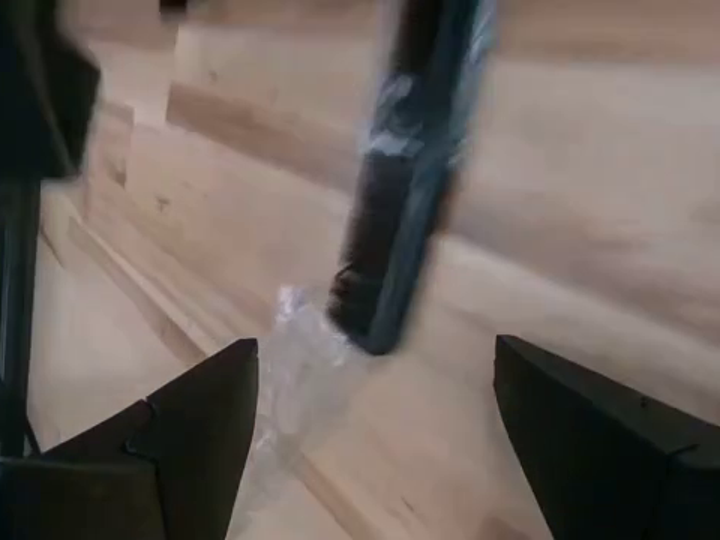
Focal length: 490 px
| camera range to point [669, 87] | 9.3cm |
| camera range to the tube at [396, 195] | 13.6cm |
| camera range to point [51, 323] | 39.6cm |
